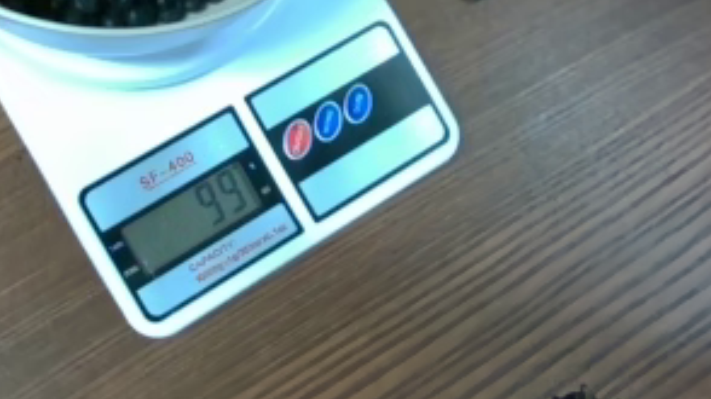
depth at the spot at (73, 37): 0.206 m.
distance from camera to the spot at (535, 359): 0.341 m.
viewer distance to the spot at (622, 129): 0.372 m.
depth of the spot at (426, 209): 0.337 m.
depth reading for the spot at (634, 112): 0.375 m.
